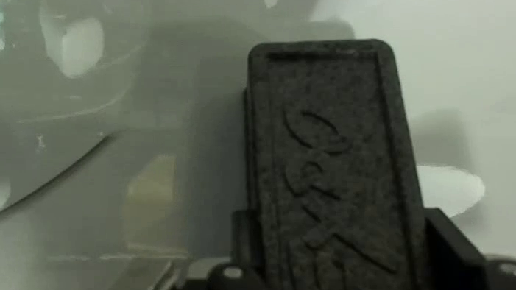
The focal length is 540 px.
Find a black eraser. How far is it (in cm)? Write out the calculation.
Pixel: (328, 143)
Opposite edges: (257, 217), (418, 188)
Size in pixels = √((418 − 257)² + (217 − 188)²) = 164 px
True size ≈ 4.5 cm
Distance from the camera = focal length × true size ÷ size in pixels = 540 × 4.5 ÷ 164 = 14.8 cm
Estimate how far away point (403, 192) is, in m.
0.148
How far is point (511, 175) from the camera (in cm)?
18.6
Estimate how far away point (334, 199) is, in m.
0.149
